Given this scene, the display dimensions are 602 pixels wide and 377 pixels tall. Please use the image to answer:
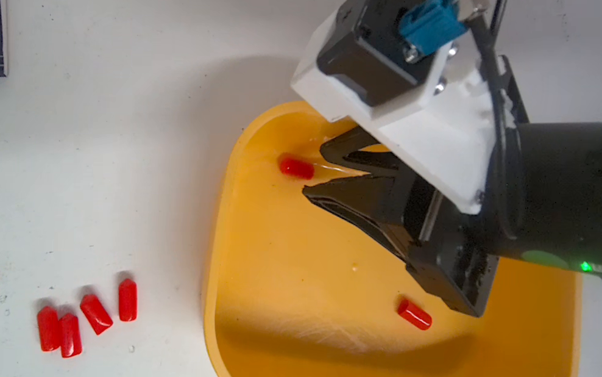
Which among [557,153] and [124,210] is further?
[124,210]

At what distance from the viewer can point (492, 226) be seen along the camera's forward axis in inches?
7.84

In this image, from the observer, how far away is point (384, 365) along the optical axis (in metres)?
0.318

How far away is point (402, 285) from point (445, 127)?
18.6 cm

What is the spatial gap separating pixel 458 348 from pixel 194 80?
0.267m

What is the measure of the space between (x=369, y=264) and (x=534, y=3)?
279mm

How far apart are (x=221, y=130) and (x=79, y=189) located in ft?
0.342

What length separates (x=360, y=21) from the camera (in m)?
0.141

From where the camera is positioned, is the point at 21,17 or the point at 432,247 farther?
the point at 21,17

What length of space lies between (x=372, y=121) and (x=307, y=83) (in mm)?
28

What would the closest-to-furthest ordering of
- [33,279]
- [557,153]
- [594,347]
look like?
[557,153] → [33,279] → [594,347]

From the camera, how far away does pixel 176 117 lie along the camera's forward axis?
27.3 cm

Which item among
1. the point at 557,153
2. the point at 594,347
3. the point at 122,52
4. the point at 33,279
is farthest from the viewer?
the point at 594,347

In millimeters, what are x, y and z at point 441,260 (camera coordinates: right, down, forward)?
(56, 28, 193)

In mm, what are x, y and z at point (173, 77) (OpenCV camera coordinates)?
(-90, -73, 274)

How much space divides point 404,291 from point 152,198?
199 millimetres

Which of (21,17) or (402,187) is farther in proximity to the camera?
(21,17)

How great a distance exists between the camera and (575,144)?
0.189m

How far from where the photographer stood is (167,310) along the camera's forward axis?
0.847ft

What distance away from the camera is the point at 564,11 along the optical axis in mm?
441

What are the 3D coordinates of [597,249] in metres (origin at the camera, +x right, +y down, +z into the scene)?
(0.104, 0.021, 0.180)

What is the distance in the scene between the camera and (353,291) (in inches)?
12.43

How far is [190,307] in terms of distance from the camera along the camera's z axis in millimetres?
265
